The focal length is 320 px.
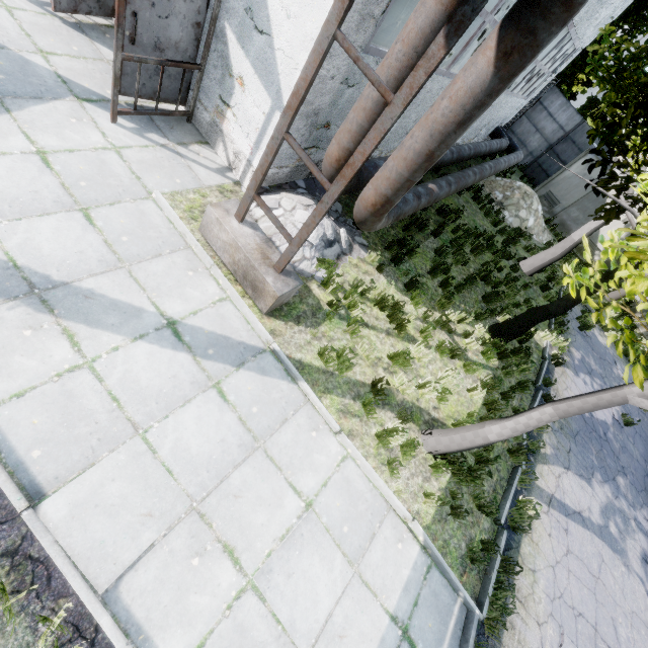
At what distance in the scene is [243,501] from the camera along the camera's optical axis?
384 centimetres

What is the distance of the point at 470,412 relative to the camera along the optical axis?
22.1 feet

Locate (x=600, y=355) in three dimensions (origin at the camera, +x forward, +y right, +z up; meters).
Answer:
(13.00, 11.11, -1.28)

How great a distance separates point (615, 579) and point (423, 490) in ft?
18.3

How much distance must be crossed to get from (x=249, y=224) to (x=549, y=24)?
13.9 ft

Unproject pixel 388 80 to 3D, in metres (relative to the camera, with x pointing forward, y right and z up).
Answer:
(4.44, 0.88, 3.34)

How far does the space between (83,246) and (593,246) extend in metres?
22.7

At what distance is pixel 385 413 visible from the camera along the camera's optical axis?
5621 millimetres

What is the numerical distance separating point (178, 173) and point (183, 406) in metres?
4.04

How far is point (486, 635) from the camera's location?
4.70 m

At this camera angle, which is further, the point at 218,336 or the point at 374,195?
the point at 374,195

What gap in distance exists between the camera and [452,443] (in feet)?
17.5

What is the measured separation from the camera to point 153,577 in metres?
3.13

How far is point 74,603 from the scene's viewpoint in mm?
2789

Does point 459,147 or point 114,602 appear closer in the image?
point 114,602

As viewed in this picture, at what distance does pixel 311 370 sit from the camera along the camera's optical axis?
521 cm

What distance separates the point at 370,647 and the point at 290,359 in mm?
3665

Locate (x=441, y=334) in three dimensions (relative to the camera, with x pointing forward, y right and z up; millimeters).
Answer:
(7656, 2787, -251)

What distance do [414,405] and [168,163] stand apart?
20.2ft

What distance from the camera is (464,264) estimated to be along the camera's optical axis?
9820 mm

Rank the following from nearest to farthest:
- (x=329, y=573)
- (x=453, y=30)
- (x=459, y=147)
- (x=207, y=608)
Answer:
(x=453, y=30) → (x=207, y=608) → (x=329, y=573) → (x=459, y=147)

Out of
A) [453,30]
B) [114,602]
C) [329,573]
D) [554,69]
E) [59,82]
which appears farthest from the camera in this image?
[554,69]

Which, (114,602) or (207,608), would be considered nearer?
(114,602)
